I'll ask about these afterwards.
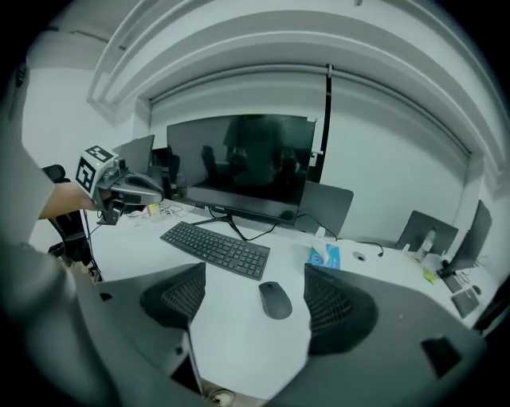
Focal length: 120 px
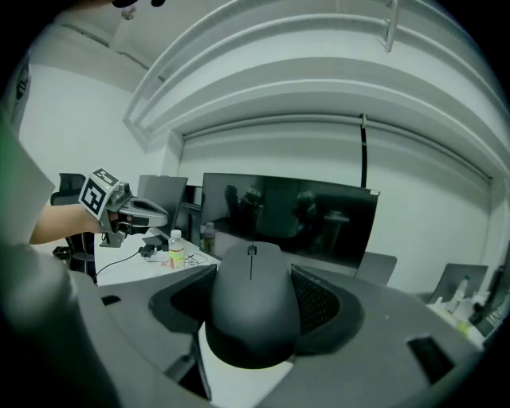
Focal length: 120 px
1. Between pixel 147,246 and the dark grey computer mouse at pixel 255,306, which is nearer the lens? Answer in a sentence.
I'd say the dark grey computer mouse at pixel 255,306.
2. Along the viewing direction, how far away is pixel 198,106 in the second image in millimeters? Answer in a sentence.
It's roughly 871 mm from the lens.
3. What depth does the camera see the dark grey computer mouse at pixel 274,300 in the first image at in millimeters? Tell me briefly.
230 mm.
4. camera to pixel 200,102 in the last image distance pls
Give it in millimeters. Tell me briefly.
851 mm.
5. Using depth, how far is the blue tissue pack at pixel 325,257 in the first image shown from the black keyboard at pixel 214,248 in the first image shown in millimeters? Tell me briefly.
About 354 mm, straight-line.
